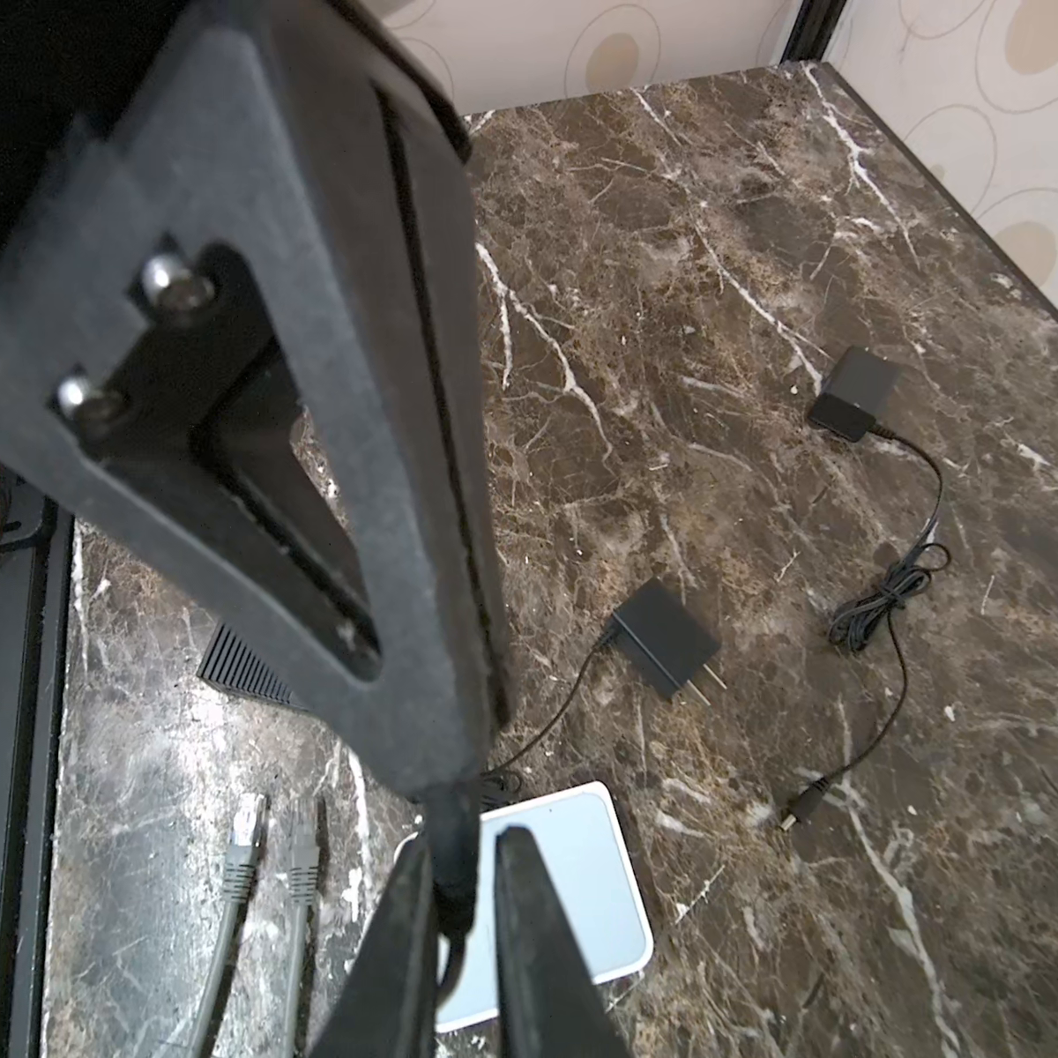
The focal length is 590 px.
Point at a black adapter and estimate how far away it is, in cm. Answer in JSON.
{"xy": [847, 409], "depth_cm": 37.8}
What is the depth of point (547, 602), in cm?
34.4
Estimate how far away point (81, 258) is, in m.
0.067
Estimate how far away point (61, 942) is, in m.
0.273
